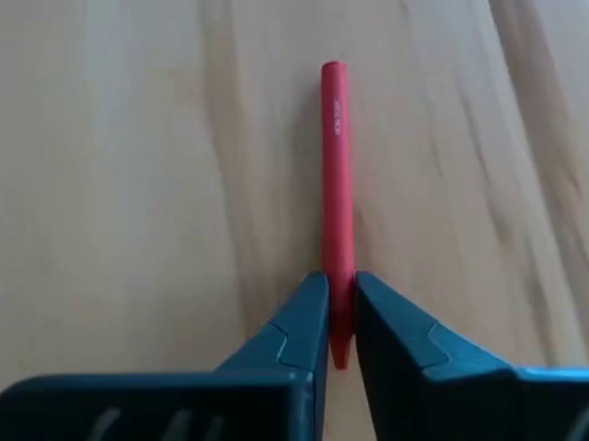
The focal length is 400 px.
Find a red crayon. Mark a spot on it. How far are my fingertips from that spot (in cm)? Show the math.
Where the fingertips would meet: pixel (345, 288), depth ≈ 10.9 cm
Red crayon: pixel (334, 172), depth ≈ 10.3 cm
Ahead = object depth - fingertip depth = 10.3 - 10.9 = -0.6 cm
Right of the fingertips ≈ -0.3 cm
Down from the fingertips ≈ -3.1 cm
Distance = √(ahead² + right² + down²) = √((-0.6)² + (-0.3)² + (-3.1)²) = 3.2 cm
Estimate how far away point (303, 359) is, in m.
0.062
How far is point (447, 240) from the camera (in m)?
0.110
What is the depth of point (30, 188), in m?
0.104
